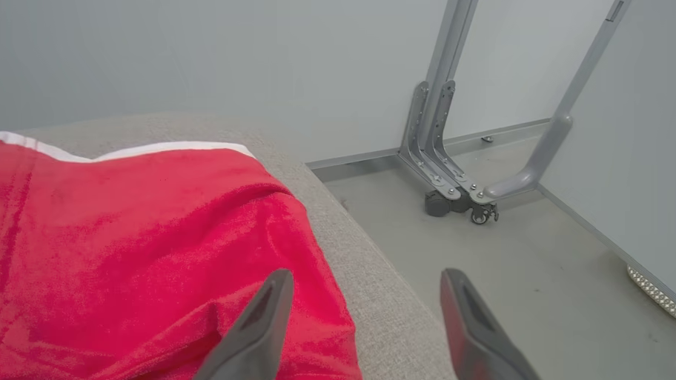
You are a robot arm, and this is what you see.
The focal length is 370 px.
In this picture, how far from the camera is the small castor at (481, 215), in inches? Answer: 31.6
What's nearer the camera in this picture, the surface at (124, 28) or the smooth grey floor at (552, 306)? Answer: surface at (124, 28)
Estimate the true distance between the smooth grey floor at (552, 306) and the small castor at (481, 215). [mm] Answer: 240
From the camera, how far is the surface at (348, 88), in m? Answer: 0.765
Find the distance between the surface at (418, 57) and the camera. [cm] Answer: 80.2
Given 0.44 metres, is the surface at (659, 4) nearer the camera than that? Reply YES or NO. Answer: NO
